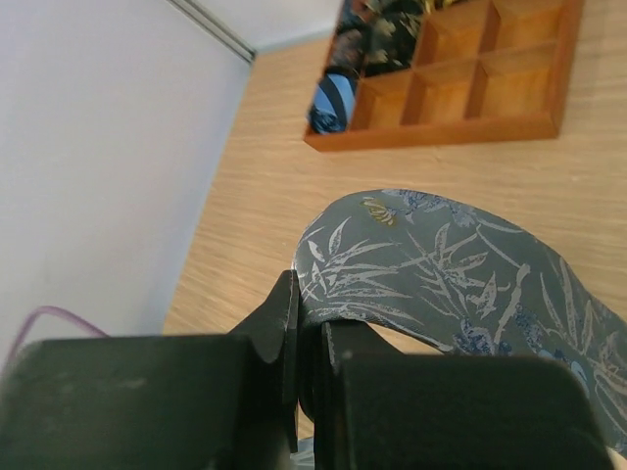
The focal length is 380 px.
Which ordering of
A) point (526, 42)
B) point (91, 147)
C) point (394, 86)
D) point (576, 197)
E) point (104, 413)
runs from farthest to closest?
point (91, 147) → point (394, 86) → point (526, 42) → point (576, 197) → point (104, 413)

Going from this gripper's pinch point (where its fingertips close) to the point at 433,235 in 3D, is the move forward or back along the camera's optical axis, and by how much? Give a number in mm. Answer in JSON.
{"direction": "back", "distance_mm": 19}

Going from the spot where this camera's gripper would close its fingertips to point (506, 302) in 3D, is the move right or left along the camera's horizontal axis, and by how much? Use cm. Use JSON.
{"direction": "right", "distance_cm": 6.4}

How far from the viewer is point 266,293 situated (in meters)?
0.628

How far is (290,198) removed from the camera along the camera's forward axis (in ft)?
2.148

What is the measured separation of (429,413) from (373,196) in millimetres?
123

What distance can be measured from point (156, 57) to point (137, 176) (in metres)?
0.245

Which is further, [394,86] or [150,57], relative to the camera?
[150,57]

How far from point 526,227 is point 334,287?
14.44 inches

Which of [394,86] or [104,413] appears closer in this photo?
[104,413]

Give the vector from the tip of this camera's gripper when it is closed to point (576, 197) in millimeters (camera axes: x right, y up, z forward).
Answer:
(266, 56, 232)

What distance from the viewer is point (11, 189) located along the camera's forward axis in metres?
0.637

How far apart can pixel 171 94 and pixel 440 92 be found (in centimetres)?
56.6

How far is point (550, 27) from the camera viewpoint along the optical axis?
0.439 metres

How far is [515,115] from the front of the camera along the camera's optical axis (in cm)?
43.8

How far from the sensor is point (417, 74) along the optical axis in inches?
19.97

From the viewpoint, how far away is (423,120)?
1.688ft

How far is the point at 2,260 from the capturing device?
643mm

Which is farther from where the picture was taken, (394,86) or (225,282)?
(225,282)

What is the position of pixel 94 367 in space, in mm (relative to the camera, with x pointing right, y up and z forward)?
(-19, -11, 33)

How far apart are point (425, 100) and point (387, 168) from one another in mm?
104

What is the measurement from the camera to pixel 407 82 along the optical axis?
0.522 m

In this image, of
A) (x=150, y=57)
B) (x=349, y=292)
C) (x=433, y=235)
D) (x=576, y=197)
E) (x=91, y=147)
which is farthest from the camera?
(x=150, y=57)

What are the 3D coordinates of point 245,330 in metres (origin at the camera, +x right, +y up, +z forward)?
(-0.016, -0.022, 0.087)

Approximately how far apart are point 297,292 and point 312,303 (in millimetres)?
12

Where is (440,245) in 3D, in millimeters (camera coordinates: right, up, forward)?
(42, -4, 127)

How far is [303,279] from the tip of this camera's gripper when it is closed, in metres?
0.029
